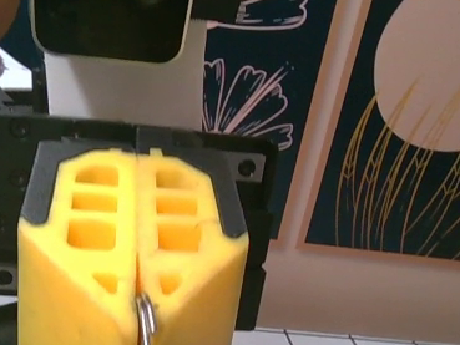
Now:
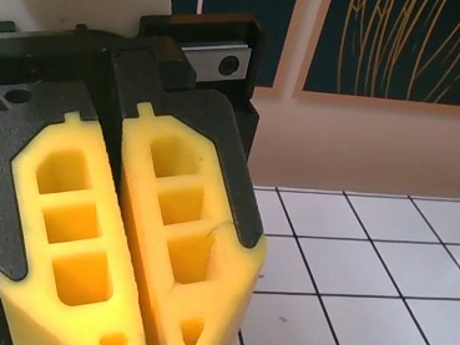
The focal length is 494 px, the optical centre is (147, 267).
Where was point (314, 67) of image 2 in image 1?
[314, 223]
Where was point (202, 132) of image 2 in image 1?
moved
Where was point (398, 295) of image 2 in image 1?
out of view
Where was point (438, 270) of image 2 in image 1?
out of view
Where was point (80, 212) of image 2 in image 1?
moved
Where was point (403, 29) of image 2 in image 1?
[389, 193]
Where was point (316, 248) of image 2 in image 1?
out of view
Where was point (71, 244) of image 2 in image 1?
moved
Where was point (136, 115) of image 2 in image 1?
moved
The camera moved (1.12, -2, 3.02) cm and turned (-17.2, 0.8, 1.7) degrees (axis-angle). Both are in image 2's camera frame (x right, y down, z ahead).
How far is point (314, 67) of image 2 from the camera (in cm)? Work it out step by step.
Match in image 1: (314, 223)
Lens distortion: small
Without the rotation = (314, 223) rotated by (17.2, -0.8, -1.7) degrees = (315, 60)
Disparity in y = 60 − 67 = -7 px, too small to triangulate
Estimated depth ≈ 65.6 cm
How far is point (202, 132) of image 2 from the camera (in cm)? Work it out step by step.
Match in image 1: it moved, so can't triangulate
Estimated depth ≈ 10.8 cm
